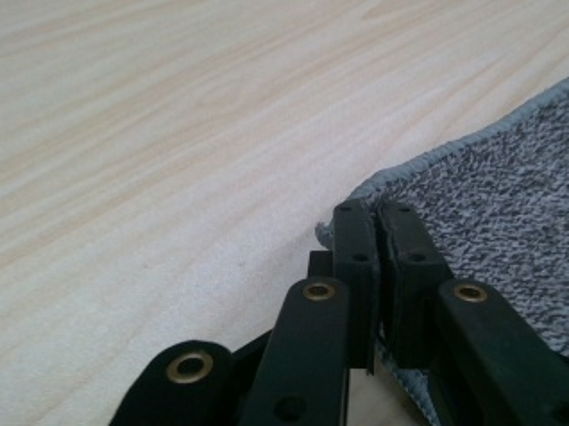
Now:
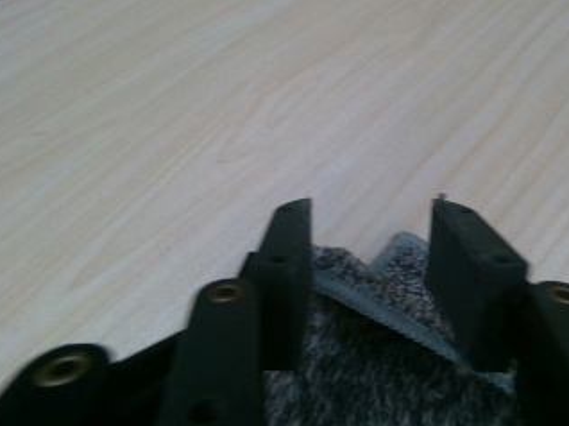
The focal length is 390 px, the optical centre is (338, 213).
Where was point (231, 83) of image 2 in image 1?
out of view
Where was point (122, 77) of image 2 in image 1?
out of view
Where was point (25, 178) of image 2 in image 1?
out of view
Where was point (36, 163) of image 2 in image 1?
out of view
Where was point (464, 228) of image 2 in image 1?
on the gripper
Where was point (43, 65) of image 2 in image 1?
out of view
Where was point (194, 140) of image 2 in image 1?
out of view
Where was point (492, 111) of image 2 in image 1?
out of view
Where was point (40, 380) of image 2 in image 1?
on the gripper
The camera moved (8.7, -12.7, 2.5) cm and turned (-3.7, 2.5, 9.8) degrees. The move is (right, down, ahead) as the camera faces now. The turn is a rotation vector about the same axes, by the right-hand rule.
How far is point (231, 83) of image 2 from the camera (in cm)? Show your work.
In image 1: out of view, so can't triangulate
Depth ≈ 18.4 cm
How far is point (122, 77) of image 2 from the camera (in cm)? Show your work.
In image 1: out of view, so can't triangulate
Depth ≈ 18.7 cm
